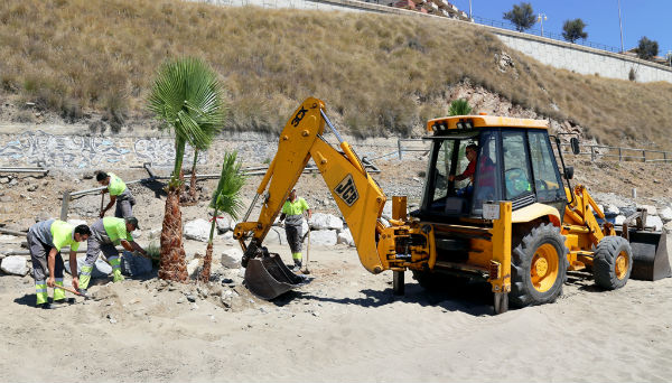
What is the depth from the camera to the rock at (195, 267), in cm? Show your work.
Edge pixels: (198, 257), (190, 278)
Real size parallel to the image plane ≈ 37.5 cm
Apparent size = √((198 - 190)² + (278 - 257)²) = 22 px
Focal length ≈ 520 px
Depth = focal length · real size / apparent size = 520 · 37.5 / 22 = 886.4 cm
